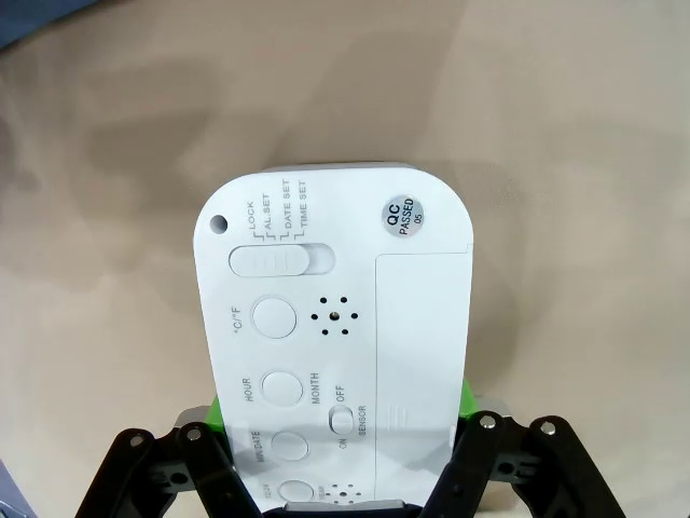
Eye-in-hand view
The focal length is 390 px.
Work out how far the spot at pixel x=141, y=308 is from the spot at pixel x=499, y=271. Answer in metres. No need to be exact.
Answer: Approximately 0.15 m.
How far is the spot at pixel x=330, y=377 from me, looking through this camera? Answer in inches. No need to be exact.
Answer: Approximately 4 in.
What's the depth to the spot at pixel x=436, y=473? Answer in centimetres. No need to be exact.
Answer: Approximately 11 cm.
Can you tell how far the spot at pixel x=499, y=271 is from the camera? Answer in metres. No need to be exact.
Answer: Approximately 0.14 m.
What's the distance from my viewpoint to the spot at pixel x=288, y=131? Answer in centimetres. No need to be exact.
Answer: Approximately 13 cm.
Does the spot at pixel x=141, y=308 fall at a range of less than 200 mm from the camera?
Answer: Yep.
